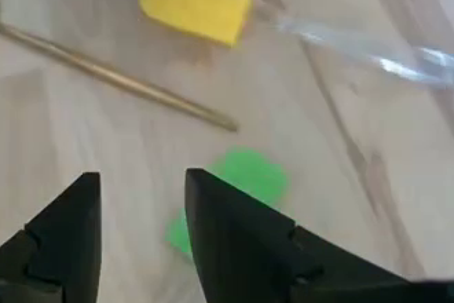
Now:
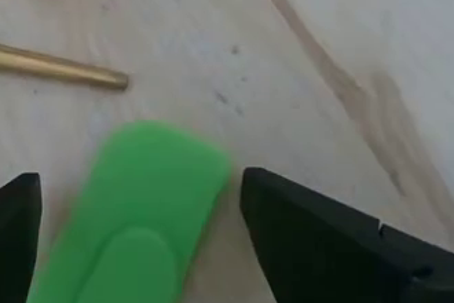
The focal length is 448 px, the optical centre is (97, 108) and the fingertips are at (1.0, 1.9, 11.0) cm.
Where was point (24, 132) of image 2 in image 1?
[177, 146]
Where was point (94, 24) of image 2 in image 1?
[225, 92]
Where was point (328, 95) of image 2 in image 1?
[345, 158]
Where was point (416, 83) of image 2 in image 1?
[394, 161]
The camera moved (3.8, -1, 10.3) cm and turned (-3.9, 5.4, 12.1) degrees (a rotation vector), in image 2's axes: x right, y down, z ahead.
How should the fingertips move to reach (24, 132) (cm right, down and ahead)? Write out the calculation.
Same point in image 1: (177, 146)
Lens distortion: small
Without the rotation = (177, 146) rotated by (3.9, -5.4, -12.1) degrees = (137, 102)
Shift in x = 137 - 24 = 113 px
Pixels from centre = 137 - 97 = 40 px
Depth = (focal length * move right - pixels from centre * move ahead) / shift = (448 * 3.8 - 40 * 10.3) / 113 = (1702.4 - 412) / 113 = 1290.4 / 113 = 11.4 cm
Right of the camera = (x - centre x) * depth / focal length = (24 - 97) * 11.4 / 448 = -1.9 cm
Down from the camera = (y - centre y) * depth / focal length = (132 - 108) * 11.4 / 448 = 0.6 cm
From the fingertips = (right, down, depth) - fingertips = (-1.9, 0.6, 11.4) - (1.0, 1.9, 11.0) = (-2.9, -1.3, 0.4) cm
Between the fingers? maybe
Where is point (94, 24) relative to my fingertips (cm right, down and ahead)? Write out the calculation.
Same point in image 1: (225, 92)
Lens distortion: small
Without the rotation = (225, 92) rotated by (3.9, -5.4, -12.1) degrees = (172, 40)
Shift in x = 172 - 94 = 78 px
Pixels from centre = 172 - 97 = 75 px
Depth = (focal length * move right - pixels from centre * move ahead) / shift = (448 * 3.8 - 75 * 10.3) / 78 = (1702.4 - 772.5) / 78 = 929.9 / 78 = 11.9 cm
Right of the camera = (x - centre x) * depth / focal length = (94 - 97) * 11.9 / 448 = -0.1 cm
Down from the camera = (y - centre y) * depth / focal length = (24 - 108) * 11.9 / 448 = -2.2 cm
From the fingertips = (right, down, depth) - fingertips = (-0.1, -2.2, 11.9) - (1.0, 1.9, 11.0) = (-1.1, -4.1, 0.9) cm
Between the fingers? no
